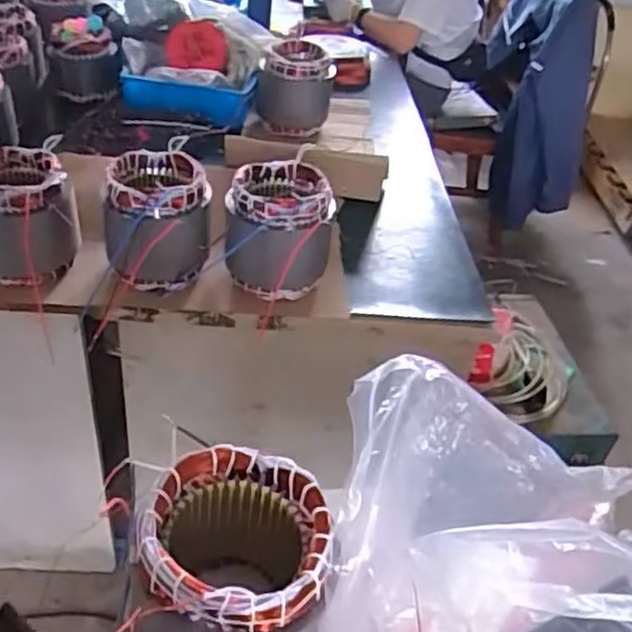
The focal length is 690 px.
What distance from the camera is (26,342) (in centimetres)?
103.5

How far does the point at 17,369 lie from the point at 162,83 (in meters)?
0.769

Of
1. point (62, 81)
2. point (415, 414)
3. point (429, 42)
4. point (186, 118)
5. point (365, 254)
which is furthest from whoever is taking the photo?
point (429, 42)

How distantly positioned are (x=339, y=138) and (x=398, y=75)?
55.4cm

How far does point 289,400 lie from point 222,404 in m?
0.121

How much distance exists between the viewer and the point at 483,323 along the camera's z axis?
1.106 meters

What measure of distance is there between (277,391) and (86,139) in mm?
680

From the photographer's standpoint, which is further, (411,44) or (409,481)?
(411,44)

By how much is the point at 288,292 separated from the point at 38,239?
1.246ft

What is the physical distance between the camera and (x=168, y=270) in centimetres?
102.6

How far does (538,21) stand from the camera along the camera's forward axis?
2457 millimetres

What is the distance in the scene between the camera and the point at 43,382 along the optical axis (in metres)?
1.056

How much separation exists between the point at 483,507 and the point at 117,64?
1.365 metres

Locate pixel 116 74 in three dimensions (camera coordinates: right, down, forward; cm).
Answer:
(-44.5, -54.0, 151.2)

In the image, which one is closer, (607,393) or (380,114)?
(380,114)

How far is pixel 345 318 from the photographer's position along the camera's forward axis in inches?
42.56

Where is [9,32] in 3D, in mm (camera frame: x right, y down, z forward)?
(-650, -603, 1422)

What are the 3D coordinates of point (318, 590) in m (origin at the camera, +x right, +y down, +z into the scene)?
(0.001, 0.193, 0.490)

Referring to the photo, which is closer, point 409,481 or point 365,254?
point 409,481

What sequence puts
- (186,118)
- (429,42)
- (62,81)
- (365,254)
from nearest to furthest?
(365,254), (186,118), (62,81), (429,42)

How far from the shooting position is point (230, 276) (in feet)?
3.457

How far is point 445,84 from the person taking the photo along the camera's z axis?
2630 mm

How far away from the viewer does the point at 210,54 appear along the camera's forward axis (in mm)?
1569
